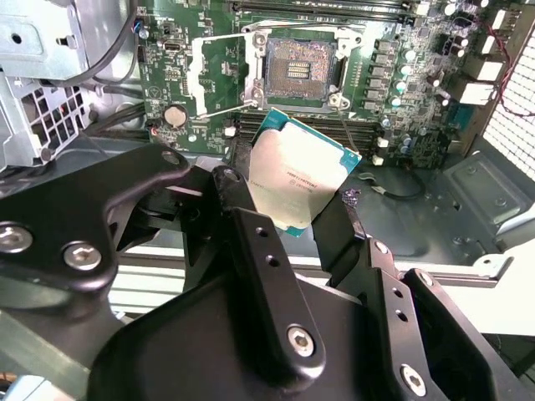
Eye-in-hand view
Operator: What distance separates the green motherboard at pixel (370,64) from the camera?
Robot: 28.8 cm
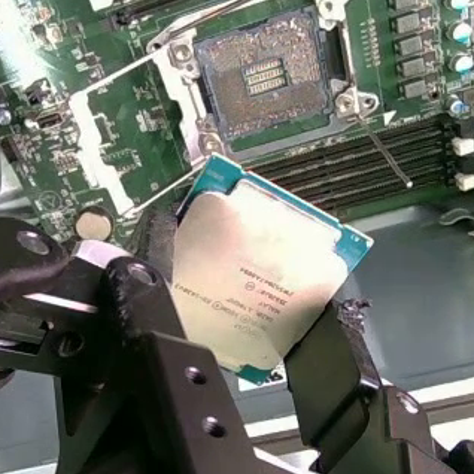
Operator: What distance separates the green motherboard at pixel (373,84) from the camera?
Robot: 29.1 cm
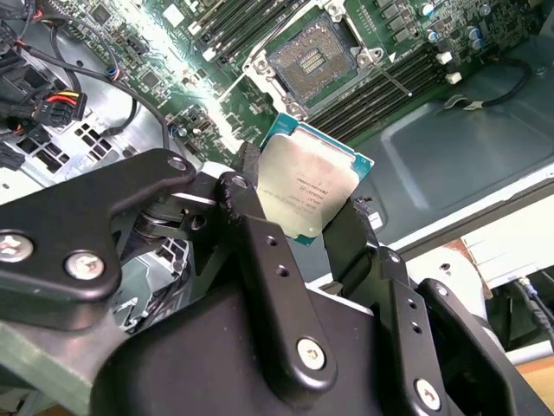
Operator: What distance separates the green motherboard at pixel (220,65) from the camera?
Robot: 29.0 cm
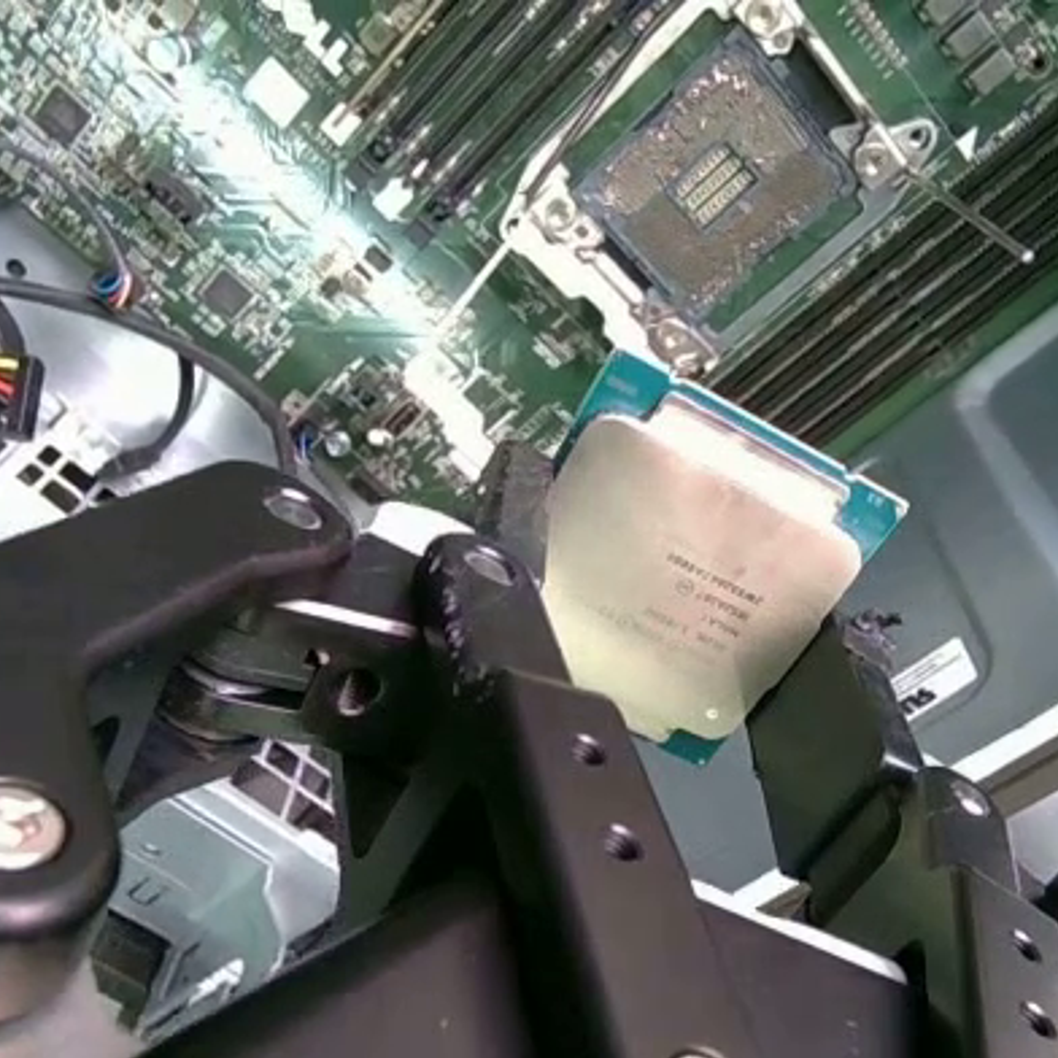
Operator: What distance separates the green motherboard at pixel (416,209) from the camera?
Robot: 28.5 cm
